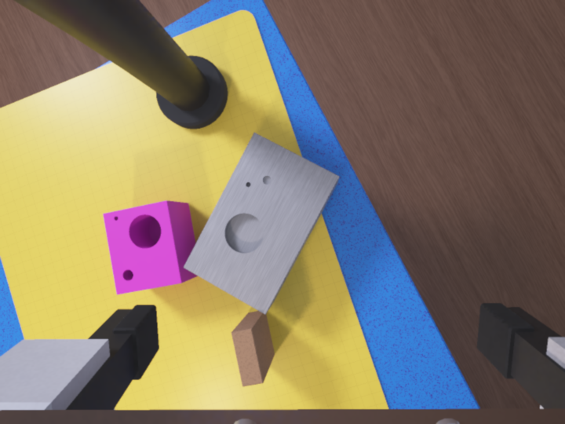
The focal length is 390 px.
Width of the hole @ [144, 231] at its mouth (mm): 39 mm
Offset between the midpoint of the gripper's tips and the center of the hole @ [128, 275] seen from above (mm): 226 mm
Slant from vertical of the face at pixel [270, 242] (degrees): 90°
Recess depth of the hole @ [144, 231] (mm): 50 mm
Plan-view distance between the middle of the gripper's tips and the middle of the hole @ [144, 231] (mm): 205 mm
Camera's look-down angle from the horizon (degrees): 83°
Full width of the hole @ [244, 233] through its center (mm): 44 mm
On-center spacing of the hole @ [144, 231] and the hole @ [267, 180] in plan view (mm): 152 mm
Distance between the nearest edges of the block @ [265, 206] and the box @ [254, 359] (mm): 15 mm
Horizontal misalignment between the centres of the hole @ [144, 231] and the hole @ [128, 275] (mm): 54 mm
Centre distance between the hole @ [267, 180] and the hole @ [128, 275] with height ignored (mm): 193 mm
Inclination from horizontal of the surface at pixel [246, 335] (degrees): 0°
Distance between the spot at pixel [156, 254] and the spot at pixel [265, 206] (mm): 136 mm
